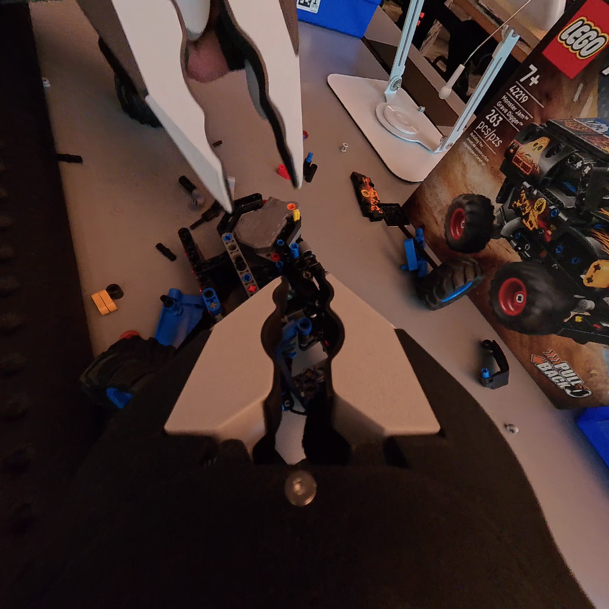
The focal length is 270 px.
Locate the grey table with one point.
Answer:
[329, 227]

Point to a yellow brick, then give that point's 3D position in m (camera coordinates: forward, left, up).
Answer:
[103, 302], at (0.167, 0.126, 0.002)

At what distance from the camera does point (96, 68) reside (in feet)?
0.828

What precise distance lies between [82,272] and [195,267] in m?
0.080

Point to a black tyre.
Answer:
(446, 285)

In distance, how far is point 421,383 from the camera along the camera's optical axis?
0.075 meters

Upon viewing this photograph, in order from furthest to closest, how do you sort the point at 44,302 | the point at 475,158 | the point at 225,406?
the point at 475,158 → the point at 44,302 → the point at 225,406

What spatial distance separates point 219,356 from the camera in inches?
3.26

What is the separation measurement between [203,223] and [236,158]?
93 millimetres

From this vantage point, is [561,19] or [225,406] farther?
[561,19]

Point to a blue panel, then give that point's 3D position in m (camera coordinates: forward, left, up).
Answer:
(179, 312), at (0.174, 0.082, -0.005)

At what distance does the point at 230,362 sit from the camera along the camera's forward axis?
80 mm

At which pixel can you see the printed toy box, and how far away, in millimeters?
(535, 227), 221 millimeters

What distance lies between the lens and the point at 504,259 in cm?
24.7

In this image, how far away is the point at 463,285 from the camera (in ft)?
0.716

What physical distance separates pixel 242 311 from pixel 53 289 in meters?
0.130

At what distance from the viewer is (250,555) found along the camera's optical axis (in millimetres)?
42

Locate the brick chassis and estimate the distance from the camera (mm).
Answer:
(247,247), 162 mm

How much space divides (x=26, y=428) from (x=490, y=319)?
359mm

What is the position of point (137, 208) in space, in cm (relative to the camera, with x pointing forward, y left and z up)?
(20.9, 13.1, 7.6)

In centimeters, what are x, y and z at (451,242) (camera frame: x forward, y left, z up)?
(28.1, -15.6, 6.6)

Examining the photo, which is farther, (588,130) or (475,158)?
(475,158)

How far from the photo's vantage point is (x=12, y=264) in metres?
0.147
